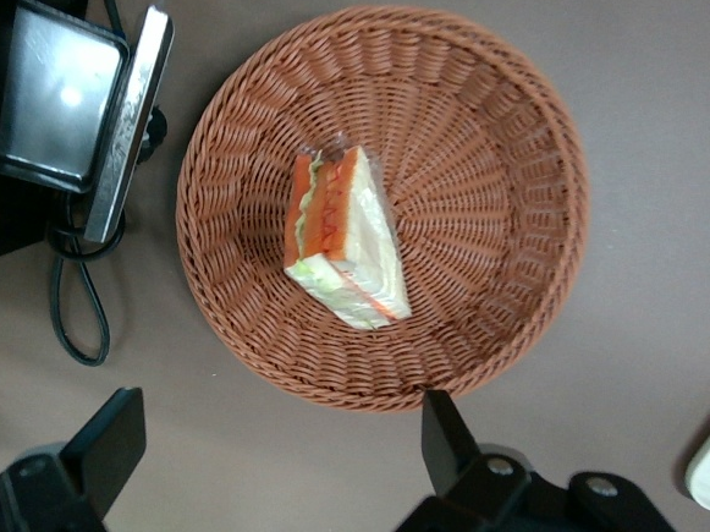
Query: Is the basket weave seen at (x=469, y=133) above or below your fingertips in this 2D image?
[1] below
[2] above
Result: 2
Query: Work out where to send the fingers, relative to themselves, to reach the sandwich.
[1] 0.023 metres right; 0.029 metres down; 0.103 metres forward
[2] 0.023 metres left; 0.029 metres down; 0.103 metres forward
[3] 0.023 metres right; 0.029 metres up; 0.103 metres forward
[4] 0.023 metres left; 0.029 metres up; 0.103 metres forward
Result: 3
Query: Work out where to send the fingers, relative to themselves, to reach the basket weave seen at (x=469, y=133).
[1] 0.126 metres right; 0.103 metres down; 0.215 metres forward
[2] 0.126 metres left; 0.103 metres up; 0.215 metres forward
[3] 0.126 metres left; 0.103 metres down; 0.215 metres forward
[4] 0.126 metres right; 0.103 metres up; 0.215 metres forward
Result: 4
